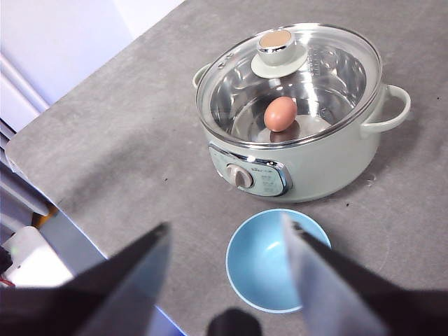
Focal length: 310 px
the egg at (281,112) distance from the blue plate at (257,267) ... 8.5 inches
